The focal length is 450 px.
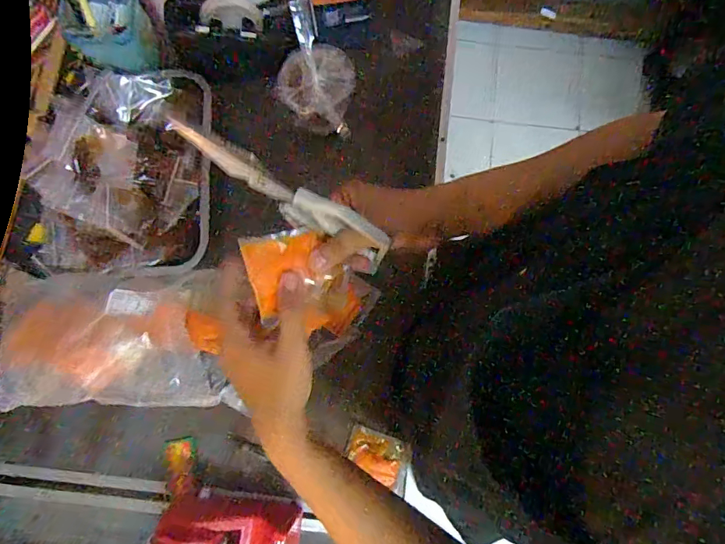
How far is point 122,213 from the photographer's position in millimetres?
618

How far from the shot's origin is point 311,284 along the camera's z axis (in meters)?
0.393

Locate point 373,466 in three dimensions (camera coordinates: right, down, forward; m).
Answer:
(0.014, 0.254, 0.591)

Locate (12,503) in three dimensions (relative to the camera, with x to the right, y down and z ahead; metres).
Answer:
(-0.444, 0.294, 0.574)

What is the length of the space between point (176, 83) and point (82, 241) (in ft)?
0.856

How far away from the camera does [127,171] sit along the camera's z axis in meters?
0.623

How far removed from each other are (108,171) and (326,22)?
0.396m

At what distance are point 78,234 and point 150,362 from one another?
7.87 inches

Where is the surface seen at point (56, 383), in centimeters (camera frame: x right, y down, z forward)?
(-39.8, 14.4, 58.9)

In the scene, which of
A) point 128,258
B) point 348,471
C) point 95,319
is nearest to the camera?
point 348,471

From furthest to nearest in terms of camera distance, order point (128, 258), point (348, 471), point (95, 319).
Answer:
point (128, 258) → point (95, 319) → point (348, 471)

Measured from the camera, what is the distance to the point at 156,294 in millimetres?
605

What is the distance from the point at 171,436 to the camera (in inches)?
23.68

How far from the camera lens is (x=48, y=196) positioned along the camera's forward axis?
0.594 meters

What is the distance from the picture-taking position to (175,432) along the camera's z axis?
60.5cm

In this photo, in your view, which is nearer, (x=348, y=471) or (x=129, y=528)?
(x=348, y=471)

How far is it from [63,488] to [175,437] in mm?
151

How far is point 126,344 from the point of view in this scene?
55.6 cm

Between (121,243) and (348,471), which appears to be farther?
(121,243)

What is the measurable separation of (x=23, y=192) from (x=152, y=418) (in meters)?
0.338

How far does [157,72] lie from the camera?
0.653 meters

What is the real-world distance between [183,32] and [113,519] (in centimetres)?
66.0

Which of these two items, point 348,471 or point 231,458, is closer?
point 348,471
